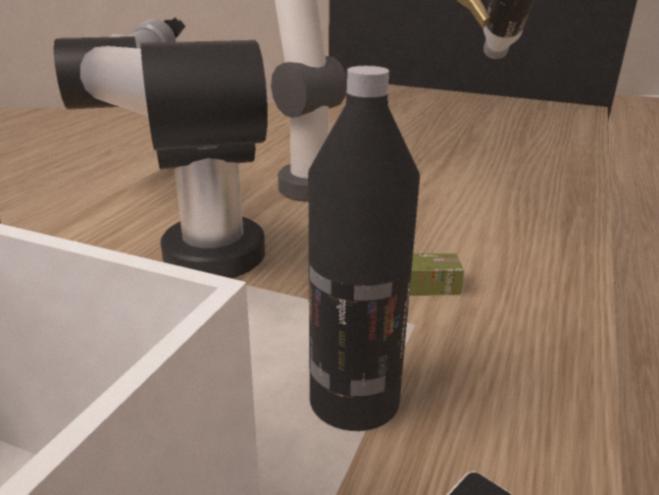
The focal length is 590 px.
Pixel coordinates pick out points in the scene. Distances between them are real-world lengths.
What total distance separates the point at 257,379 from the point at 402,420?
0.496 ft

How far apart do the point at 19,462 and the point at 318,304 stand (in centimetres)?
28.4

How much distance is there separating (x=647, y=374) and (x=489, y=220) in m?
0.93

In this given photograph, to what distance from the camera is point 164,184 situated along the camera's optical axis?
1047mm

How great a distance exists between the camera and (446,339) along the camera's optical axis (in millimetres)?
656

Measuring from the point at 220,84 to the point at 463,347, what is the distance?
1.229 ft

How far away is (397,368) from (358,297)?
3.80 inches

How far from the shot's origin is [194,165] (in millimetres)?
711

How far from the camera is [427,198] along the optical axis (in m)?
1.00

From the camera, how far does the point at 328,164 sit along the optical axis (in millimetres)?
435

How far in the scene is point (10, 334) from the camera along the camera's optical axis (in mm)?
436

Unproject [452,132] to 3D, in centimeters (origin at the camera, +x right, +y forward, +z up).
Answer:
(28.2, 134.4, 26.4)

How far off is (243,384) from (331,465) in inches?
7.01

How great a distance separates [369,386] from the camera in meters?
0.51

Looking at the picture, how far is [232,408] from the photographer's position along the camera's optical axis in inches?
13.96

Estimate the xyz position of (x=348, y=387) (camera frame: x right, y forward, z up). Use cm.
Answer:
(1.7, 50.9, -12.1)

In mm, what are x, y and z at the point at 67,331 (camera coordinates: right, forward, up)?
(-181, 407, -58)

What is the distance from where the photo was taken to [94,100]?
0.91 metres
